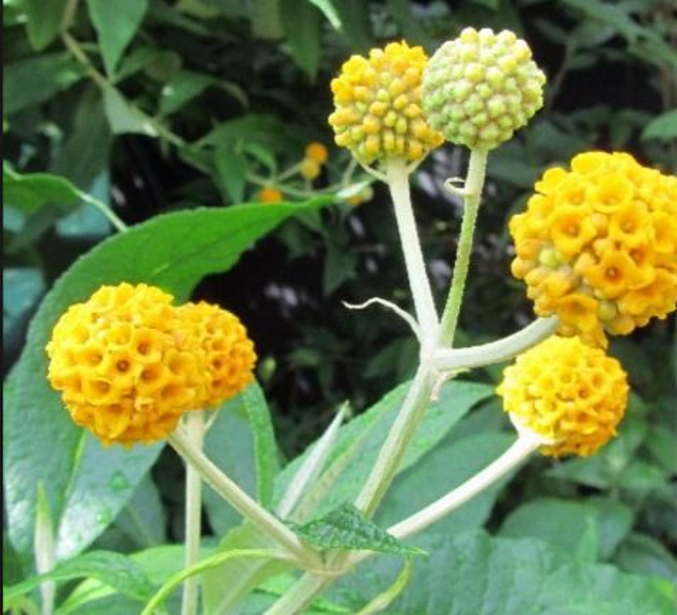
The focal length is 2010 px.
Prompt: Given 200 mm, is the green leaf at (371,440) nearer the camera than that?
Response: No

Prompt: Is the pale green stem at (464,245) nearer the camera than the spot at (53,446), or is it the reverse?
Response: The pale green stem at (464,245)

Prompt: Tell me how far into the scene the unopened green flower head at (481,88) sits, measured from the camera. Roughly is fine.
Response: 257 mm

Prompt: Pick the farther one: the spot at (194,259) or the orange-yellow flower ball at (125,363).
Response: The spot at (194,259)

